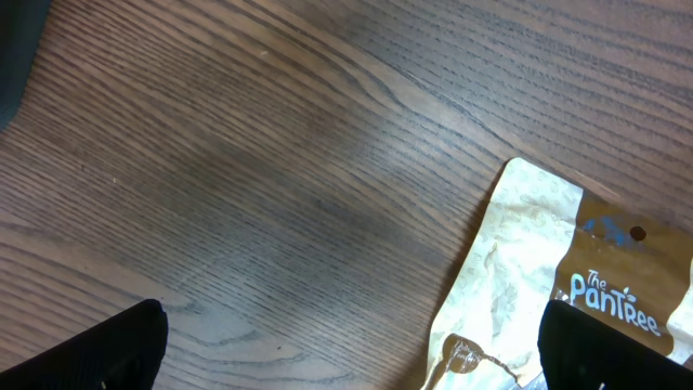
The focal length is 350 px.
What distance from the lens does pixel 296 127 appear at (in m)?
0.180

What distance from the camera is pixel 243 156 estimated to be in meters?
0.183

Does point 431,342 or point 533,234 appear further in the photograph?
point 431,342

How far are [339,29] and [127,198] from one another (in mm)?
142

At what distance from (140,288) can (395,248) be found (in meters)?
0.146

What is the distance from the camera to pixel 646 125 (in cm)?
18.1

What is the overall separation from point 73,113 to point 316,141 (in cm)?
12.6

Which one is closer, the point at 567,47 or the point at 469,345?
the point at 567,47

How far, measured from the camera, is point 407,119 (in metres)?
0.180

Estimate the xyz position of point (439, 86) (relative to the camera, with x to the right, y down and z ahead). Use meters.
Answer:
(0.046, -0.055, 0.177)

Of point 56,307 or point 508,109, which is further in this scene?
point 56,307

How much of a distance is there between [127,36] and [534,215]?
22.5 centimetres

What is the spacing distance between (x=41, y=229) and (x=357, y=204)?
17.4cm

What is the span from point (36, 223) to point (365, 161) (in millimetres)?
183

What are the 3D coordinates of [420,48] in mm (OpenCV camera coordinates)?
(36, -73, 173)

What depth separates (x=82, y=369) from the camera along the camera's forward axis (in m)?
0.064

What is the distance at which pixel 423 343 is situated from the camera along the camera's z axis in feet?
0.676

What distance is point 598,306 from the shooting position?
0.589ft

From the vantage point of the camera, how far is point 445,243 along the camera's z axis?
7.62 inches

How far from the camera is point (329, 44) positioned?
172 mm

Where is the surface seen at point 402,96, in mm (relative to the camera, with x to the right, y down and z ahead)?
(28, -50, 178)
